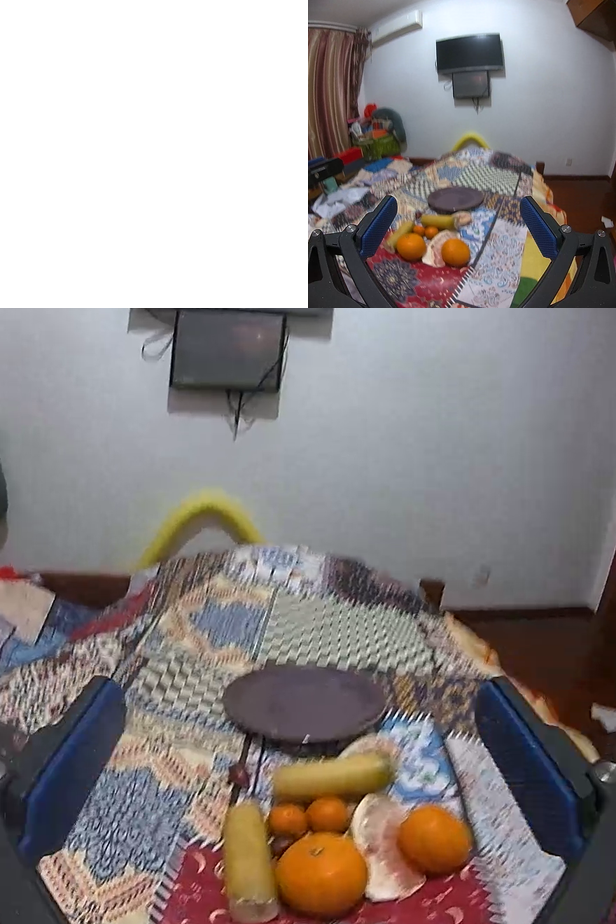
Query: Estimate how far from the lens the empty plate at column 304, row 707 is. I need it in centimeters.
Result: 51.7cm
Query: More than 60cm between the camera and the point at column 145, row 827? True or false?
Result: False
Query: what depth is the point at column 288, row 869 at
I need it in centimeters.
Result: 26.7cm
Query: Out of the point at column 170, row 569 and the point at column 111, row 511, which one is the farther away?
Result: The point at column 111, row 511
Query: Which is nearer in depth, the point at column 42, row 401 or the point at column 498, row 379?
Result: The point at column 42, row 401
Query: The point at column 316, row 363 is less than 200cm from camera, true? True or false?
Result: True
